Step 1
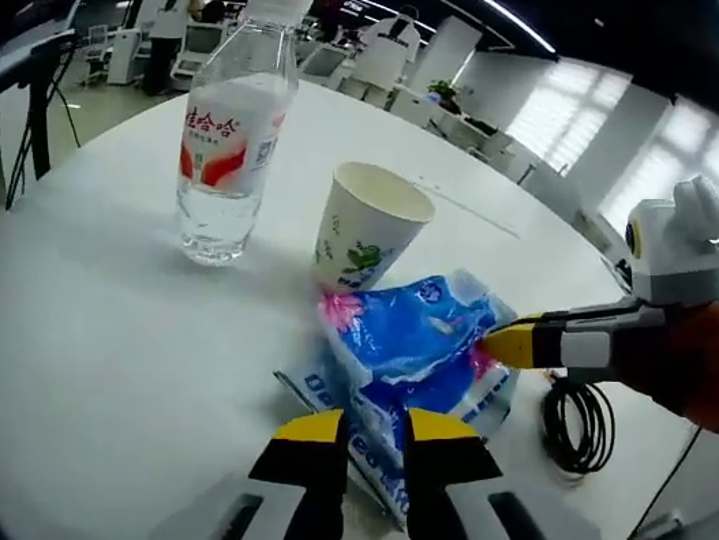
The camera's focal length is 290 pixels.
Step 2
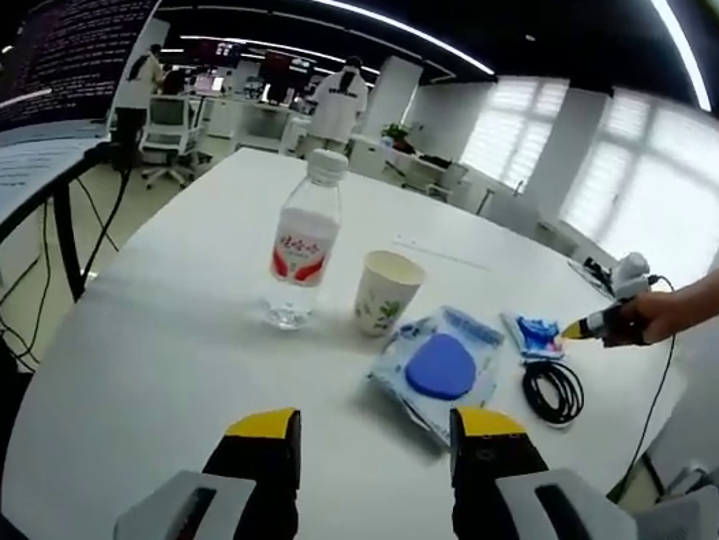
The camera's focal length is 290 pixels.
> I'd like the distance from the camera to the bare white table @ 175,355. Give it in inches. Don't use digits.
eight inches
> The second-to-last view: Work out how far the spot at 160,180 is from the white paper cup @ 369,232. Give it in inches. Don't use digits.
eight inches
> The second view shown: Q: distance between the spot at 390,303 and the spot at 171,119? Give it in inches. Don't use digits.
one hundred five inches
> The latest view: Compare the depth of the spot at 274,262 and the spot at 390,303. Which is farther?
the spot at 390,303
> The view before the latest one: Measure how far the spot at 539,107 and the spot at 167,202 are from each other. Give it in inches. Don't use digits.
one hundred ninety inches
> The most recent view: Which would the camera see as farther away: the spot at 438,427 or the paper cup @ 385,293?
the paper cup @ 385,293
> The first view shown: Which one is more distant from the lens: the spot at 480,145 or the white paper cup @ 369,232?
the spot at 480,145
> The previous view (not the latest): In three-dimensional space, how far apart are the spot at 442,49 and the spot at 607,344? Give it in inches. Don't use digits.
two hundred fifty-five inches
